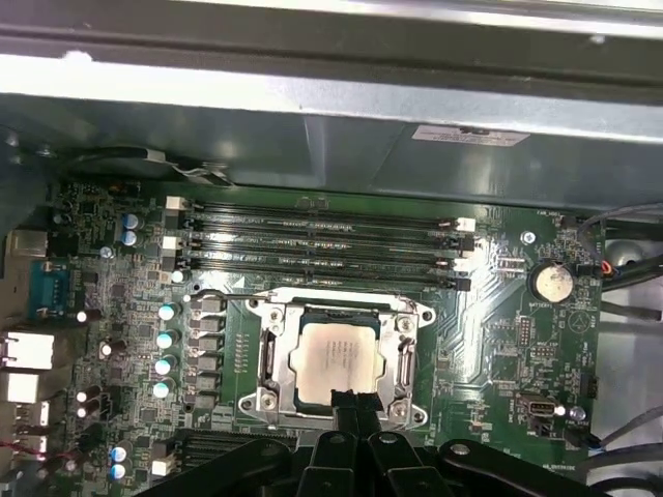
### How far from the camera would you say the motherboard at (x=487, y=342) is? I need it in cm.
Roughly 22.6 cm

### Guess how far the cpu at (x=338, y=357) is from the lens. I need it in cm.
Roughly 21.7 cm

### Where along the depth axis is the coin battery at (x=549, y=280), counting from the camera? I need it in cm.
Roughly 22.0 cm

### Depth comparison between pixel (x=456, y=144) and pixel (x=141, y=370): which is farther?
Pixel (x=141, y=370)

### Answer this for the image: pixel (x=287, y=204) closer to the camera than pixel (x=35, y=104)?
No

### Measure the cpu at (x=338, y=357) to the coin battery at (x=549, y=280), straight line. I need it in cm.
Roughly 12.1 cm

